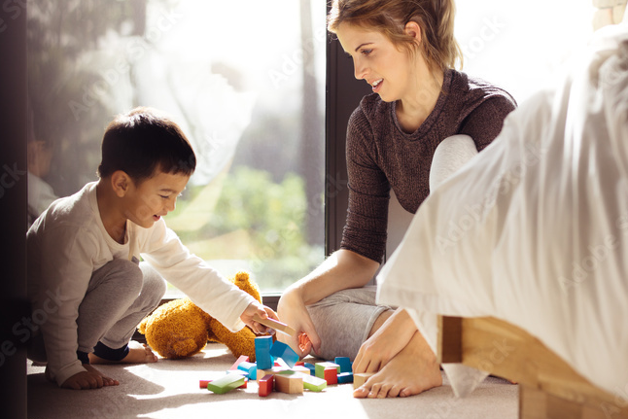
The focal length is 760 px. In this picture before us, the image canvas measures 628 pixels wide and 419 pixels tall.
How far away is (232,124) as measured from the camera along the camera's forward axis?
2.31 m

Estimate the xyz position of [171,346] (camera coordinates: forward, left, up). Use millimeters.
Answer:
(1953, 359, -348)

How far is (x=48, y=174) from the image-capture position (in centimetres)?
217

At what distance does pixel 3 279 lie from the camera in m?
0.90

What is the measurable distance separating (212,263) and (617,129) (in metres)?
1.65

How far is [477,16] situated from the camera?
242 cm

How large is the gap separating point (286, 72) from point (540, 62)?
845 mm

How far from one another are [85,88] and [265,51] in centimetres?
53

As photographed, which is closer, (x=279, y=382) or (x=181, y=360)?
(x=279, y=382)

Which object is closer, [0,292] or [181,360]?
[0,292]

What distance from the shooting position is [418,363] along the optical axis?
5.14 feet

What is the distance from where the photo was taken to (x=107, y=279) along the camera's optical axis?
169cm

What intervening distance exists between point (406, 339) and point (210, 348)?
76 centimetres

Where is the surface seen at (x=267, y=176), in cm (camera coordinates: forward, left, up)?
(234, 14, 10)

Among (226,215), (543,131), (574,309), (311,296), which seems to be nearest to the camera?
(574,309)

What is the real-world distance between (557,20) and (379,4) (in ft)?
3.31

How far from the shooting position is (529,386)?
1036 millimetres

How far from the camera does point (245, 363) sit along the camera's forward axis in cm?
182

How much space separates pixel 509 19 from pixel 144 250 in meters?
1.40

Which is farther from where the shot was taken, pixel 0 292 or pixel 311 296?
pixel 311 296

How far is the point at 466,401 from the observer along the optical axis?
147 cm

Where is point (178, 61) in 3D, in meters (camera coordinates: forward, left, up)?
(2.27, 0.39, 0.43)

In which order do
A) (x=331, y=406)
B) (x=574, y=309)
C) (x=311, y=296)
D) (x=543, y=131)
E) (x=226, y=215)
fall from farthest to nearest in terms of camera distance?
(x=226, y=215), (x=311, y=296), (x=331, y=406), (x=543, y=131), (x=574, y=309)
